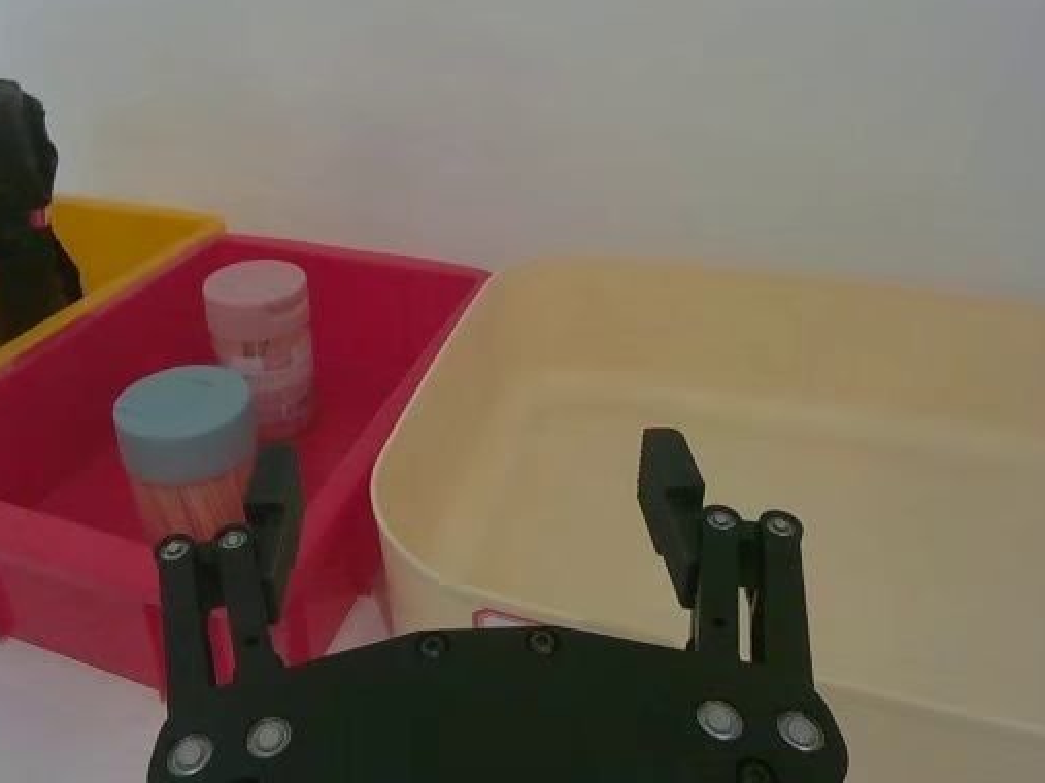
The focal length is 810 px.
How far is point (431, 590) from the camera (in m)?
0.218
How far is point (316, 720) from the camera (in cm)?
10.4
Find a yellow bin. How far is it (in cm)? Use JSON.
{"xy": [116, 242], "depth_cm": 52.4}
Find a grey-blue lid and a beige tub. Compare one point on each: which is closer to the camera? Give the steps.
Grey-blue lid: pixel (184, 421), depth ≈ 28.7 cm
Beige tub: pixel (922, 423), depth ≈ 41.1 cm
Compare the depths: 28.7 < 41.1
Closer: grey-blue lid
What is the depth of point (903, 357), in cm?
40.4
